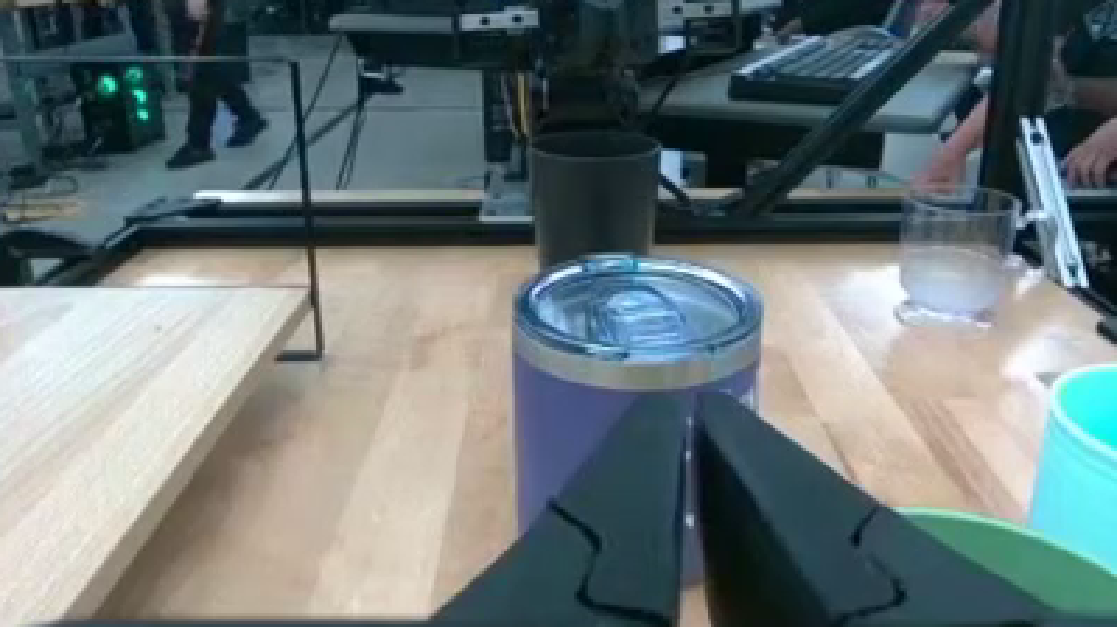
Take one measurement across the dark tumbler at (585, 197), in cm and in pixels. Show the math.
Physical size ≈ 6.9 cm
Opposite edges: (532, 201), (655, 194)
Apparent size = √((655 − 532)² + (201 − 194)²) = 123 px
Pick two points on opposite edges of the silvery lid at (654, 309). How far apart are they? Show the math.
Physical size ≈ 9.7 cm
Opposite edges: (516, 309), (760, 309)
Apparent size = 760 − 516 = 244 px
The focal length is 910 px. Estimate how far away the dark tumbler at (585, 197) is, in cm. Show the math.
Distance from the camera = focal length × physical size / apparent size = 910 × 6.9 / 123 = 51.0 cm
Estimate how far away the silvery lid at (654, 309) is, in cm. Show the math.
Distance from the camera = focal length × physical size / apparent size = 910 × 9.7 / 244 = 36.2 cm
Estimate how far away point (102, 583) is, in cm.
29.7
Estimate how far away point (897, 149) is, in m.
0.998
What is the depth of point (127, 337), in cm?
46.8
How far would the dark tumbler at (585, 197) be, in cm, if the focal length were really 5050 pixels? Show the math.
Distance from the camera = focal length × physical size / apparent size = 5050 × 6.9 / 123 = 283.3 cm
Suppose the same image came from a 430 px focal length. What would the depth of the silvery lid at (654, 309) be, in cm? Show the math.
Distance from the camera = focal length × physical size / apparent size = 430 × 9.7 / 244 = 17.1 cm
